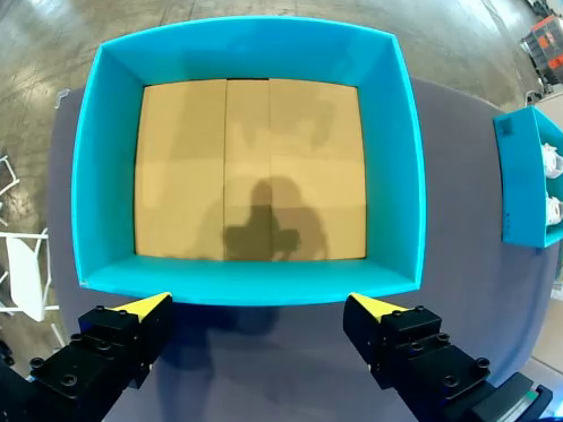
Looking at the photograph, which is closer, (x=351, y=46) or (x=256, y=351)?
(x=351, y=46)

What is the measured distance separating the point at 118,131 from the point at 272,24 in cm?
24.5

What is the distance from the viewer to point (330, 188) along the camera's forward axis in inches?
13.58

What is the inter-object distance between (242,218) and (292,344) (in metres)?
0.221

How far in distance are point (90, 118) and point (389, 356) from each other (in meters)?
0.328

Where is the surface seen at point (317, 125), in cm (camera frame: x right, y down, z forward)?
(5.6, -12.8, 34.1)

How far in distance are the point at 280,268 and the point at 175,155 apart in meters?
0.222

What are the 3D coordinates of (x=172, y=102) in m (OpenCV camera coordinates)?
(-0.168, -0.171, 0.320)

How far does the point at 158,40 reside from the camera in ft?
0.682

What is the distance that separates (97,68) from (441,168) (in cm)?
55.7

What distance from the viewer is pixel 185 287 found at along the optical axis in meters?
0.217

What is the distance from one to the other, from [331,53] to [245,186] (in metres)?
0.222

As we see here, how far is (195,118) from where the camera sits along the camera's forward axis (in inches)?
12.78

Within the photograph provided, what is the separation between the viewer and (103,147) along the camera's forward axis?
0.231 m

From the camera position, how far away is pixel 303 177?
1.119ft

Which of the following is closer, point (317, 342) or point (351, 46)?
point (351, 46)

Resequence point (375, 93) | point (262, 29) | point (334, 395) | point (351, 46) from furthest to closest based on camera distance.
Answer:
point (334, 395), point (375, 93), point (351, 46), point (262, 29)

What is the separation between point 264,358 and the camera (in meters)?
0.345

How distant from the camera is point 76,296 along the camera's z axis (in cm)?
31.0

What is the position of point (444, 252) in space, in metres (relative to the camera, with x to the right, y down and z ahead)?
(0.311, 0.079, 0.374)

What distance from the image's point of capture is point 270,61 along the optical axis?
0.287m

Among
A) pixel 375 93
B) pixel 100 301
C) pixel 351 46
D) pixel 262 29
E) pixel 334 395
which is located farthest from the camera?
pixel 334 395

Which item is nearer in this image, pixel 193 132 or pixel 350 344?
pixel 193 132
